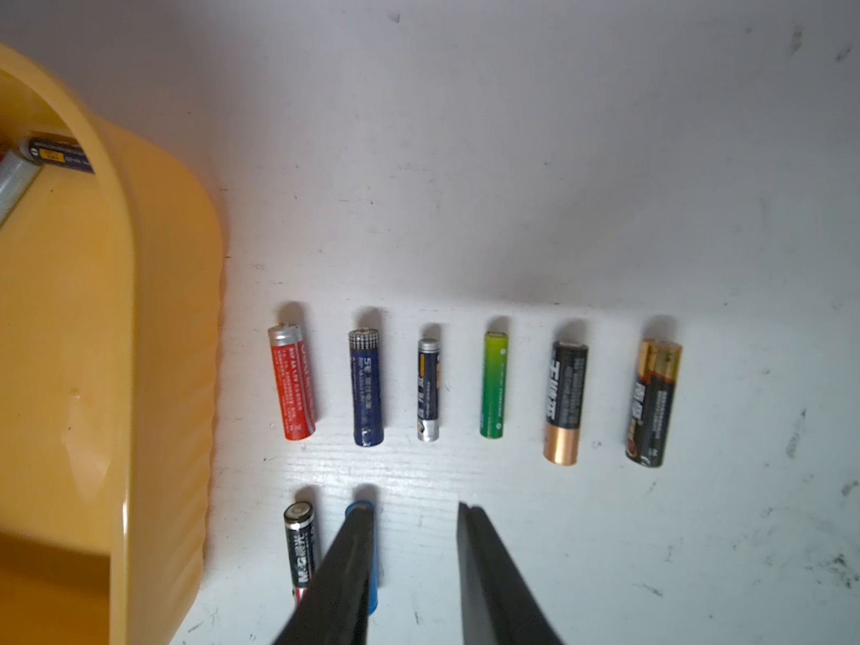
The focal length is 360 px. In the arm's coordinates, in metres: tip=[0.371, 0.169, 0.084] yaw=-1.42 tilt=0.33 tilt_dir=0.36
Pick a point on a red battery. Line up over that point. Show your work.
Red battery: at (287, 337)
Where the gripper would land: (422, 424)
Gap right in the picture ≈ -0.057 m
Gap up in the picture ≈ 0.035 m
Picture right, in the arm's axes = (cos(yaw), sin(yaw)) = (cos(-1.42), sin(-1.42)) = (0.150, -0.989)
Picture up, in the arm's axes = (-sin(yaw), cos(yaw)) = (0.989, 0.150)
Move = gap right · picture right + gap up · picture up = -0.057 · (0.150, -0.989) + 0.035 · (0.989, 0.150) = (0.026, 0.062) m
Target = tip + move = (0.371, 0.169) + (0.026, 0.062) = (0.397, 0.231) m
Length of the move = √(0.026² + 0.062²) = 0.067 m
Lined up to begin with (within 0.02 m)? 0.067 ≥ 0.02, so no
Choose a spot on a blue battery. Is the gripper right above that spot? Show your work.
Blue battery: at (369, 433)
Where the gripper would land: (422, 424)
Gap right in the picture ≈ -0.023 m
Gap up in the picture ≈ -0.004 m
Picture right, in the arm's axes = (cos(yaw), sin(yaw)) = (cos(-1.42), sin(-1.42)) = (0.150, -0.989)
Picture up, in the arm's axes = (-sin(yaw), cos(yaw)) = (0.989, 0.150)
Move = gap right · picture right + gap up · picture up = -0.023 · (0.150, -0.989) + (-0.004) · (0.989, 0.150) = (-0.007, 0.022) m
Target = tip + move = (0.371, 0.169) + (-0.007, 0.022) = (0.364, 0.191) m
Length of the move = √((-0.007)² + 0.022²) = 0.023 m
Lined up (within 0.02 m)? 0.023 ≥ 0.02, so no
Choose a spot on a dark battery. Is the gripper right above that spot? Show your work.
Dark battery: at (659, 355)
Where the gripper would land: (422, 424)
Gap right in the picture ≈ 0.094 m
Gap up in the picture ≈ 0.031 m
Picture right, in the arm's axes = (cos(yaw), sin(yaw)) = (cos(-1.42), sin(-1.42)) = (0.150, -0.989)
Picture up, in the arm's axes = (-sin(yaw), cos(yaw)) = (0.989, 0.150)
Move = gap right · picture right + gap up · picture up = 0.094 · (0.150, -0.989) + 0.031 · (0.989, 0.150) = (0.045, -0.088) m
Target = tip + move = (0.371, 0.169) + (0.045, -0.088) = (0.416, 0.081) m
Length of the move = √(0.045² + (-0.088)²) = 0.099 m
Lined up (within 0.02 m)? 0.099 ≥ 0.02, so no
